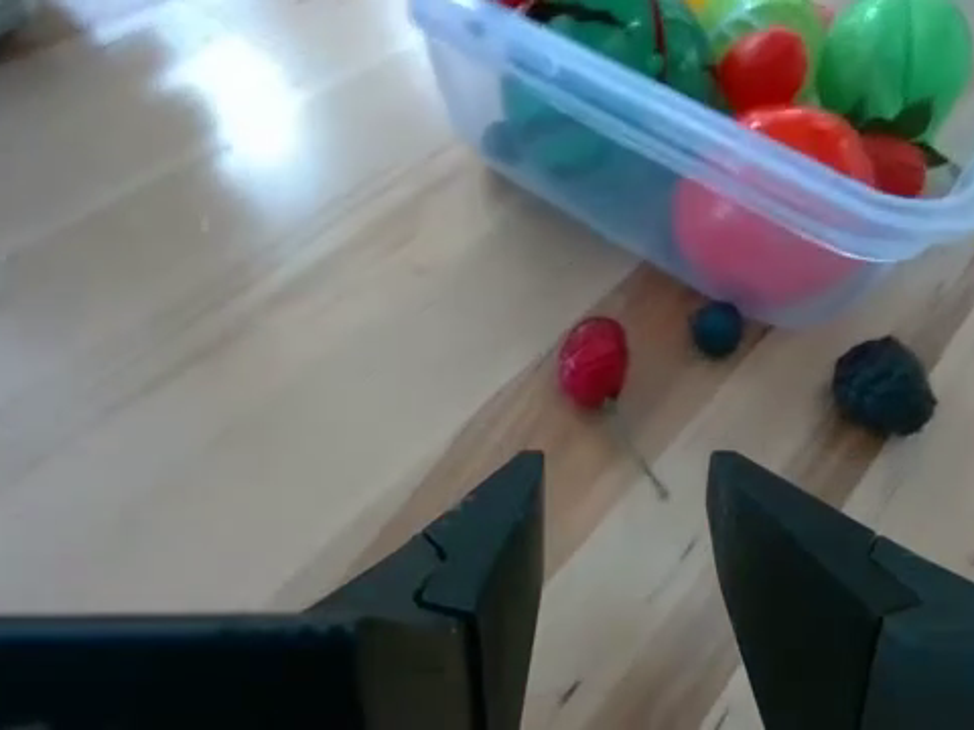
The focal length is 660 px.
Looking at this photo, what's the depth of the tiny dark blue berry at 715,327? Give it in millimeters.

183 mm

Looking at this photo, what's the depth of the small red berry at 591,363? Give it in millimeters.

167 mm

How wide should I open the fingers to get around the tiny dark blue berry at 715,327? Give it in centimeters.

1.6 cm

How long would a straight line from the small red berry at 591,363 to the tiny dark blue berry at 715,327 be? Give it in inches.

1.6 in

